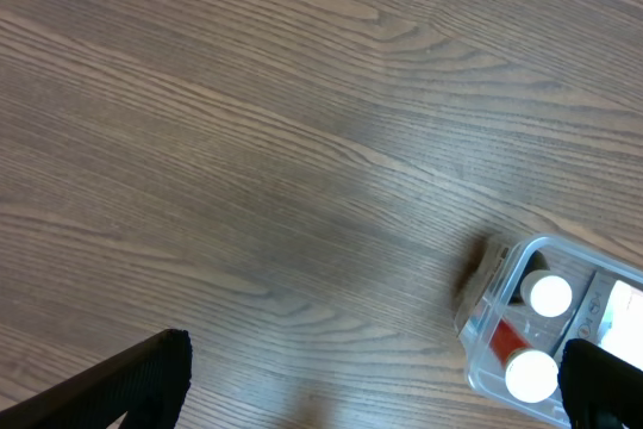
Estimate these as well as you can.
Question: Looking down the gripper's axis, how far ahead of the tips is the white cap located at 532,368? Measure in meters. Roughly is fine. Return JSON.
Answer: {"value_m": 0.11}

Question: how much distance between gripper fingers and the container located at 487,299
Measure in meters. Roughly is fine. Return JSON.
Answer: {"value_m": 0.22}

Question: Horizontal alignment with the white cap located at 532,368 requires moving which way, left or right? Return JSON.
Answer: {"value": "right"}

